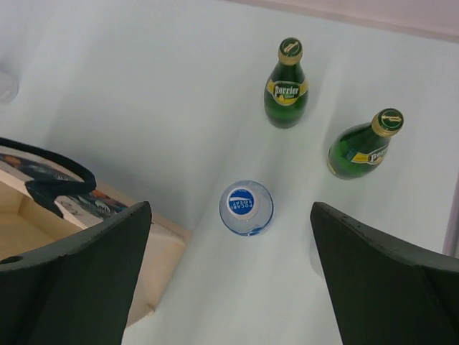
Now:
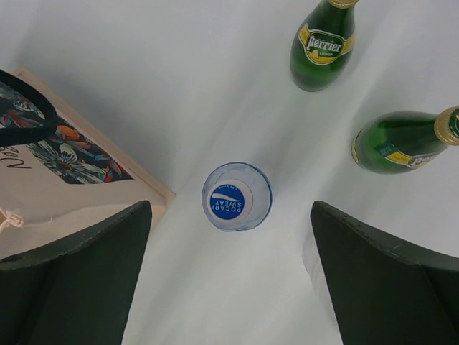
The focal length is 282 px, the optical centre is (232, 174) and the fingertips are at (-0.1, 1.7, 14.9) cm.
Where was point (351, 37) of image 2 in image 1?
[303, 81]
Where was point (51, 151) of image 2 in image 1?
[91, 205]
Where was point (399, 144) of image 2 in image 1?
[356, 147]
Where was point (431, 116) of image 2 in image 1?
[370, 122]
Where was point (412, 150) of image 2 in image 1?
[367, 149]
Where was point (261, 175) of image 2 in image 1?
[263, 187]
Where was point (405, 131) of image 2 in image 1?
[357, 137]
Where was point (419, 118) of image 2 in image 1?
[363, 126]
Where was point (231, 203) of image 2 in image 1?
[244, 201]
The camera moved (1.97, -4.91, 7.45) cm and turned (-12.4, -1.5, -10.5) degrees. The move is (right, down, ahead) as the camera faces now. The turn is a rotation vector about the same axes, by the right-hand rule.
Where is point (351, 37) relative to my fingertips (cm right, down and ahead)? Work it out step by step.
Match in image 1: (303, 81)
Lens distortion: small, but there's too little parallax to triangulate reliably
Depth: about 26.5 cm
Right of the camera: about 11.3 cm
Down from the camera: about -13.1 cm
Offset = (right, down, depth) - fingertips = (11.3, -13.1, 26.5) - (-0.1, 1.7, 14.9) = (11.4, -14.8, 11.6) cm
Would closing now pinch that exact spot? no
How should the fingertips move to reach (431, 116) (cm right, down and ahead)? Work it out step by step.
Match in image 1: (370, 122)
Lens distortion: small
Without the rotation = (370, 122) rotated by (12.4, 1.5, 10.5) degrees = (401, 84)
Shift in y = 84 - 116 = -32 px
Pixels from centre = 84 - 174 = -90 px
Depth = (focal length * move down - pixels from centre * move ahead) / shift = (282 * (-4.91) - (-90) * 7.45) / (-32) = (-1384.62 - (-670.5)) / (-32) = -714.12 / (-32) = 22.3 cm
Right of the camera: about 16.0 cm
Down from the camera: about -4.7 cm
Offset = (right, down, depth) - fingertips = (16.0, -4.7, 22.3) - (-0.1, 1.7, 14.9) = (16.1, -6.4, 7.4) cm
Would closing now pinch that exact spot? no
